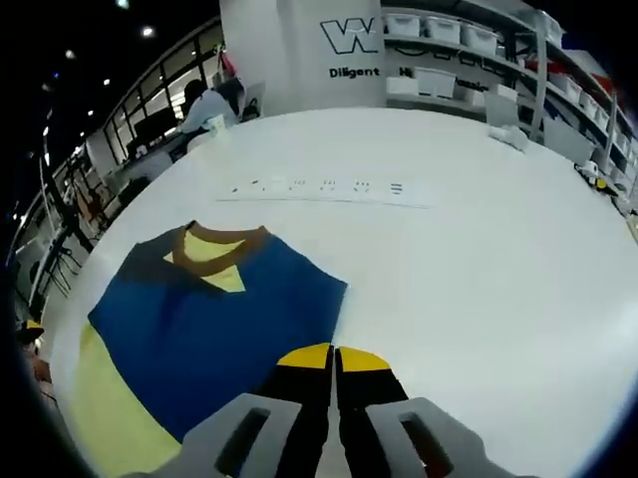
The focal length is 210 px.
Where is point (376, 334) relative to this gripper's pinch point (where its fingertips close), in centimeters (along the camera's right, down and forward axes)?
(2.0, 0.3, 0.6)

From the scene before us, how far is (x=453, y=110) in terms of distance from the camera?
4.984ft

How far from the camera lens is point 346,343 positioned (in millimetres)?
132

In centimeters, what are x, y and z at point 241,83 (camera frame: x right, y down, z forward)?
(-99.0, -184.3, 164.2)

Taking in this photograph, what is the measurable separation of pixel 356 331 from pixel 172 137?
2.33 meters

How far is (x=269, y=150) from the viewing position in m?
0.40

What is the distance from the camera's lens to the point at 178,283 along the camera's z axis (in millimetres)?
176

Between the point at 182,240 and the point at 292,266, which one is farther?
the point at 182,240

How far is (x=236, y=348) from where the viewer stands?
0.418 feet

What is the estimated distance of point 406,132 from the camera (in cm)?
40.8

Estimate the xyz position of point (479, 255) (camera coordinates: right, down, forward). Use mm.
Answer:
(142, 6, 165)

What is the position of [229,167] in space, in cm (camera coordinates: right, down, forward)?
(-20.8, -16.7, 37.5)

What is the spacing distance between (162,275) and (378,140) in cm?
42.5

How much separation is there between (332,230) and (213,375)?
167 millimetres

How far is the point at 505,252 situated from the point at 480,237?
3.3cm

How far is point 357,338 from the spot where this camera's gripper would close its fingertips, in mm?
10

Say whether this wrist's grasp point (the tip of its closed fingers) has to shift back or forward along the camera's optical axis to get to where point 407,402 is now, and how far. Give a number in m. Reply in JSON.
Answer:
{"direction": "back", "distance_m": 0.074}

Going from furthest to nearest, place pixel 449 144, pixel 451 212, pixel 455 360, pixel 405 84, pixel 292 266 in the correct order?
1. pixel 405 84
2. pixel 449 144
3. pixel 451 212
4. pixel 292 266
5. pixel 455 360

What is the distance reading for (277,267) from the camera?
17.8 centimetres

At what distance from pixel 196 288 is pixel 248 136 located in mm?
539

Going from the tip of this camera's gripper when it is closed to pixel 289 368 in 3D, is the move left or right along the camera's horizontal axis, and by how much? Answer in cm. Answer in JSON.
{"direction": "left", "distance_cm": 2.9}

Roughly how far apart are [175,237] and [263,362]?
0.730 feet

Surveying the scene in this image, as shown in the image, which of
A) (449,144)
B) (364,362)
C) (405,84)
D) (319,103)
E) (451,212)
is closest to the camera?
(364,362)

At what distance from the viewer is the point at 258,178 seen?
1.021 ft

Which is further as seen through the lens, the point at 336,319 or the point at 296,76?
the point at 296,76

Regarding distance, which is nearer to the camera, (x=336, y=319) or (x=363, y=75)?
(x=336, y=319)

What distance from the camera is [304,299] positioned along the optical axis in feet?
0.50
